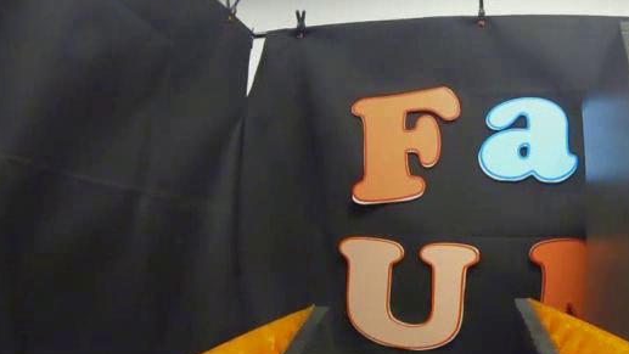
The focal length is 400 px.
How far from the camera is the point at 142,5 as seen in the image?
0.841 m

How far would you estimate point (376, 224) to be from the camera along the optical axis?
3.151ft

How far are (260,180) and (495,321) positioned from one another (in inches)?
28.84

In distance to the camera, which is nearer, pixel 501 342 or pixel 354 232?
pixel 501 342

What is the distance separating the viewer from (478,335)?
779mm

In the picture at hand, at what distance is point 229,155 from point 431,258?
64.2 centimetres

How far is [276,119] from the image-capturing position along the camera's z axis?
1.149 metres

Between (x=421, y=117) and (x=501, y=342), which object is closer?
(x=501, y=342)

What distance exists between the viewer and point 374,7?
6.017ft

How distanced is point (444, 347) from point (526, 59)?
0.917 meters

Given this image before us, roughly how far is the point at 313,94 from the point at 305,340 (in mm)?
1080

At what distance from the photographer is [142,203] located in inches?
33.40

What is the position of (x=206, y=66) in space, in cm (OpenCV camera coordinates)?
(-34.2, -35.9, 110.5)

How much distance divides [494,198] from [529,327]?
2.629ft

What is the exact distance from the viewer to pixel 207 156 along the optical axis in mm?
1066

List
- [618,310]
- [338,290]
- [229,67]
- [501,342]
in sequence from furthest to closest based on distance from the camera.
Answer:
[229,67] → [338,290] → [501,342] → [618,310]

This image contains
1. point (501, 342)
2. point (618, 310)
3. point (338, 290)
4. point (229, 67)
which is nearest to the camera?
point (618, 310)

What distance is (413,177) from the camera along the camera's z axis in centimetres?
95.1

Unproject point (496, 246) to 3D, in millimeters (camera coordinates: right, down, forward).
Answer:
(402, 190, 802)

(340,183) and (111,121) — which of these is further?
(340,183)

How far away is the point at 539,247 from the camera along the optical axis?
2.438 ft

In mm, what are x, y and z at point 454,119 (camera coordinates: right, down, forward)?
(364, -169, 961)

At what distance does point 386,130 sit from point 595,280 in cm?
68.5
